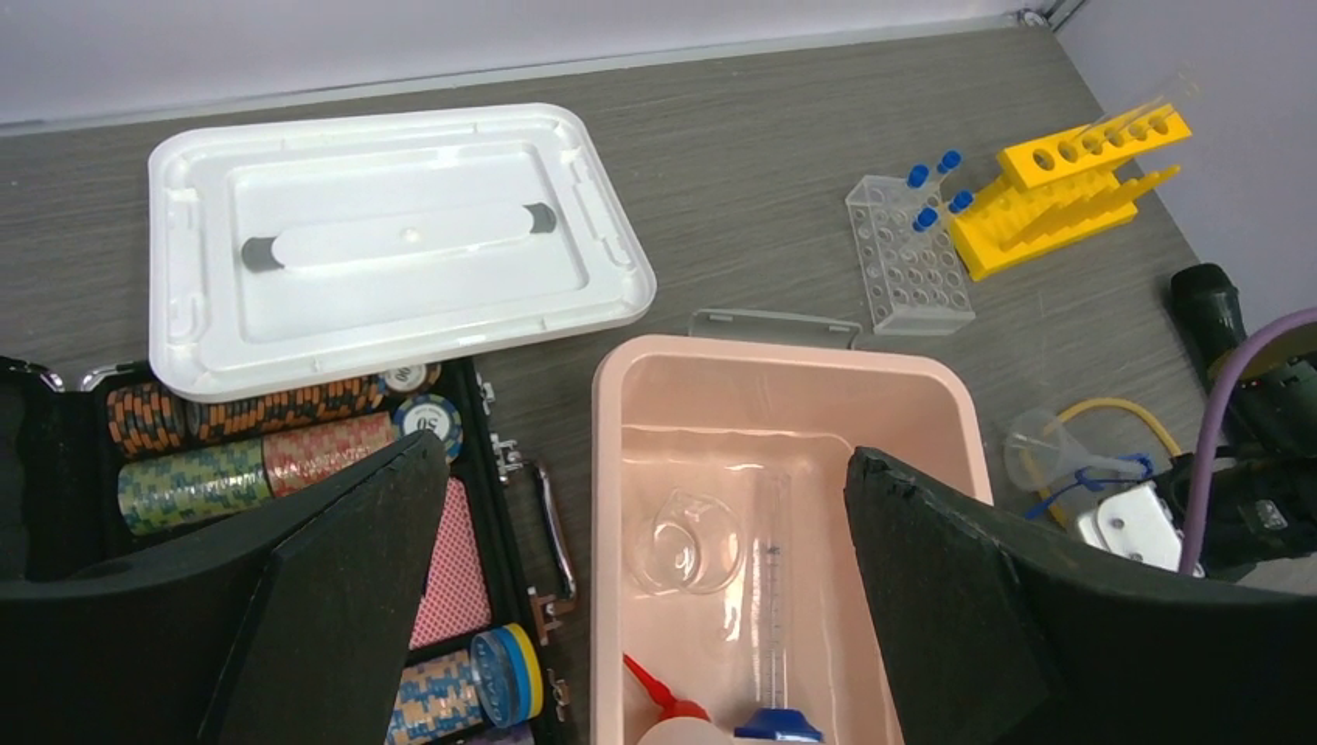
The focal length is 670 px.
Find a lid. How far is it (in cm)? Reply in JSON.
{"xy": [376, 244], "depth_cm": 44.6}
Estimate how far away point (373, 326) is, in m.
0.41
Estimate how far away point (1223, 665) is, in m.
0.05
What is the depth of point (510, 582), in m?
0.39
